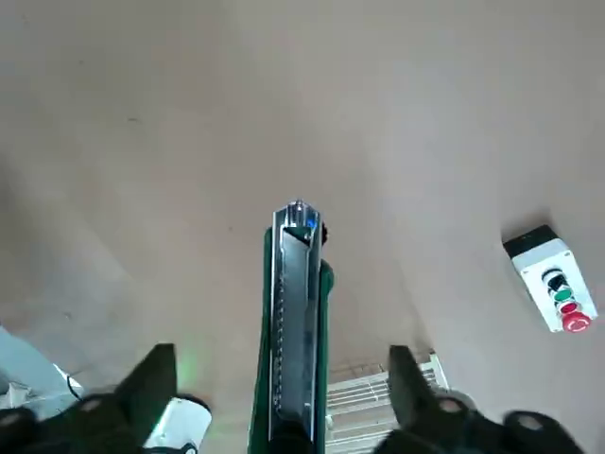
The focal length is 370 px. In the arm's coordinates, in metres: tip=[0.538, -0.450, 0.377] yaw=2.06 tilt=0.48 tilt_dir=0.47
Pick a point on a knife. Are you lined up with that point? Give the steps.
Knife: pixel (295, 323)
Spot straight below the gripper: (286, 323)
Gap right in the picture ≈ 0.004 m
Gap up in the picture ≈ -0.001 m
Picture right, in the arm's axes = (cos(yaw), sin(yaw)) = (cos(2.06), sin(2.06)) = (-0.470, 0.883)
Picture up, in the arm's axes = (-sin(yaw), cos(yaw)) = (-0.883, -0.470)
Move = gap right · picture right + gap up · picture up = 0.004 · (-0.470, 0.883) + (-0.001) · (-0.883, -0.470) = (-0.001, 0.004) m
New position = tip + move = (0.538, -0.450) + (-0.001, 0.004) = (0.537, -0.446) m
Length of the move = √((-0.001)² + 0.004²) = 0.004 m
Lined up (within 0.02 m)? 0.004 < 0.02, so yes
